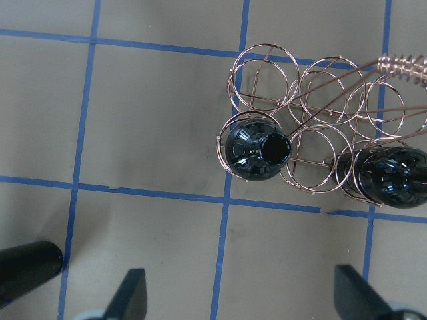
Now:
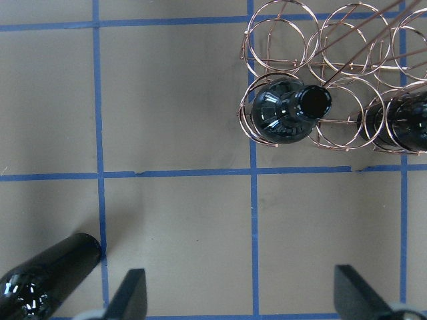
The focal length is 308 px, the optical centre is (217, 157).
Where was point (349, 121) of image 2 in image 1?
[323, 163]
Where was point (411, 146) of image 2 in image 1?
[374, 197]
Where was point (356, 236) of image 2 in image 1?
[318, 277]
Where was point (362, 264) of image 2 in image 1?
[321, 306]
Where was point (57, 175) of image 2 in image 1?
[31, 180]
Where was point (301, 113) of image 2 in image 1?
[261, 157]
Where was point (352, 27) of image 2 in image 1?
[333, 77]
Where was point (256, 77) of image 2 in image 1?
[238, 112]
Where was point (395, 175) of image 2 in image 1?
[362, 221]
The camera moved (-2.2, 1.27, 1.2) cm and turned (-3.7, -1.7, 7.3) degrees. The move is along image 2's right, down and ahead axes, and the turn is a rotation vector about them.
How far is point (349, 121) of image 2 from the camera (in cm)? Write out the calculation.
In image 1: (323, 163)
Lens distortion: small
Without the rotation = (323, 163) rotated by (3.7, 1.7, -7.3) degrees = (332, 129)
Disparity in x = 332 - 349 = -17 px
Pixels from centre = 332 - 217 = 115 px
Depth = (focal length * move right - pixels from centre * move ahead) / disparity = (308 * (-2.2) - 115 * 1.2) / (-17) = (-677.6 - 138) / (-17) = -815.6 / (-17) = 48.0 cm
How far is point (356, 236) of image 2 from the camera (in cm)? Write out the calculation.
In image 1: (318, 277)
Lens distortion: small
Without the rotation = (318, 277) rotated by (3.7, 1.7, -7.3) degrees = (339, 242)
Disparity in x = 339 - 356 = -17 px
Pixels from centre = 339 - 217 = 122 px
Depth = (focal length * move right - pixels from centre * move ahead) / disparity = (308 * (-2.2) - 122 * 1.2) / (-17) = (-677.6 - 146.4) / (-17) = -824 / (-17) = 48.5 cm
